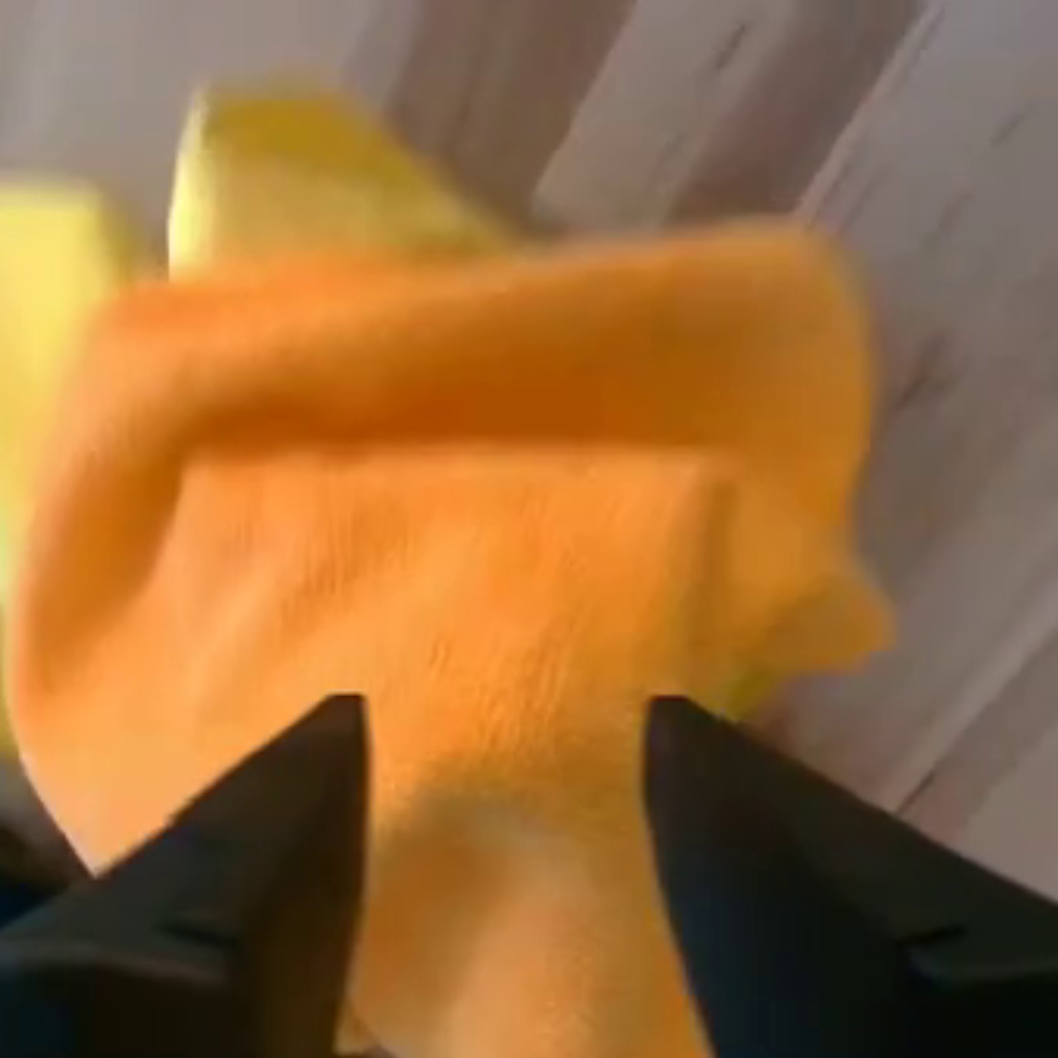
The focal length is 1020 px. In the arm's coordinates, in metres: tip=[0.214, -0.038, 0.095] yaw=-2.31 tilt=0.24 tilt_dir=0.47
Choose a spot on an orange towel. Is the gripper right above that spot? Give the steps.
Orange towel: pixel (452, 596)
Going straight down, the gripper lands at: (543, 679)
Error right in the image ≈ -0.013 m
Error up in the image ≈ 0.008 m
Image right, in the arm's axes = (cos(yaw), sin(yaw)) = (cos(-2.31), sin(-2.31)) = (-0.674, -0.739)
Image up, in the arm's axes = (-sin(yaw), cos(yaw)) = (0.739, -0.674)
Move = error right × image right + error up × image up = -0.013 × (-0.674, -0.739) + 0.008 × (0.739, -0.674) = (0.015, 0.004) m
New position = tip + move = (0.214, -0.038) + (0.015, 0.004) = (0.229, -0.034) m
Length of the move = √(0.015² + 0.004²) = 0.016 m
Lined up (within 0.02 m)? 0.016 < 0.02, so yes
